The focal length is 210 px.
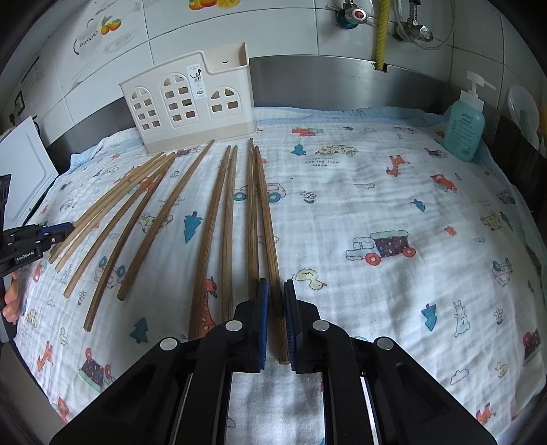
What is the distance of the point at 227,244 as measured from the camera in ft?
0.505

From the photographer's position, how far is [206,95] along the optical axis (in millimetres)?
225

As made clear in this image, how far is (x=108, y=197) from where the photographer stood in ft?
0.738

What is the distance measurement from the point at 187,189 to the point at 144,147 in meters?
0.224

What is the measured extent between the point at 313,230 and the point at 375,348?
10.6cm

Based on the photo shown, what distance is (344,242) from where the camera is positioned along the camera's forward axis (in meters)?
0.149

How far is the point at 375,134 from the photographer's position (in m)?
0.260

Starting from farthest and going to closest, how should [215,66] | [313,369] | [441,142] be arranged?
1. [441,142]
2. [215,66]
3. [313,369]

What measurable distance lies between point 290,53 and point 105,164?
427mm

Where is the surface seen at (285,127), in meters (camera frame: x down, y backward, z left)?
(-0.161, -0.293, -0.020)

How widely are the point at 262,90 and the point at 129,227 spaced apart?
1.064 feet

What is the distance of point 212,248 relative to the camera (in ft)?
0.510

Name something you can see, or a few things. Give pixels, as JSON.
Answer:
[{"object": "teal pump soap bottle", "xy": [465, 127]}]

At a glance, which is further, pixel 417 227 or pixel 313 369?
pixel 417 227

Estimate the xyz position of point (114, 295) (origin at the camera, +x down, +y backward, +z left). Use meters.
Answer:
(0.052, -0.132, 0.131)

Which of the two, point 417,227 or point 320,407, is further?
point 417,227

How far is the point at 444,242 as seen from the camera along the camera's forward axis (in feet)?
0.440

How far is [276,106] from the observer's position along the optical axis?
0.352 meters
